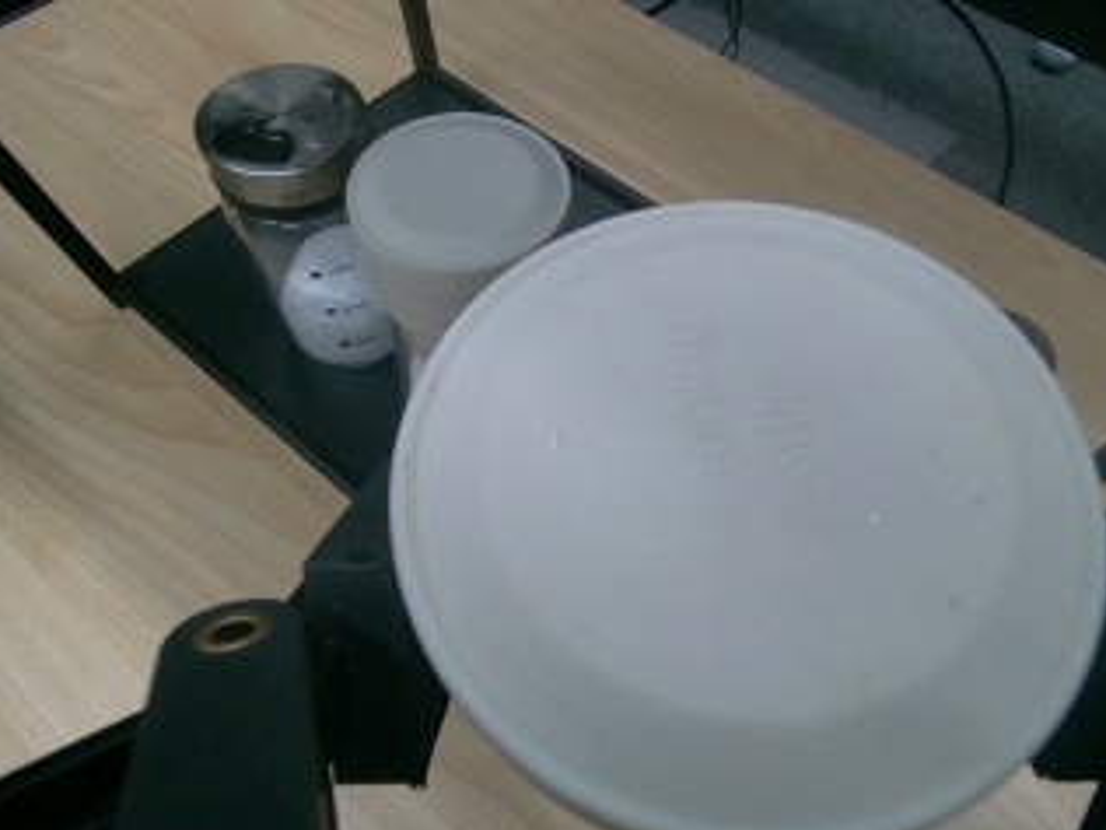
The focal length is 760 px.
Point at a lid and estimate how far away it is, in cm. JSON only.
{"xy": [747, 516], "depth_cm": 7.2}
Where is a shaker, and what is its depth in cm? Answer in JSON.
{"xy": [278, 120], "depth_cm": 25.7}
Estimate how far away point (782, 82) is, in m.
1.606
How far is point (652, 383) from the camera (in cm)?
7.8
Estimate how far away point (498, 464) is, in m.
0.075
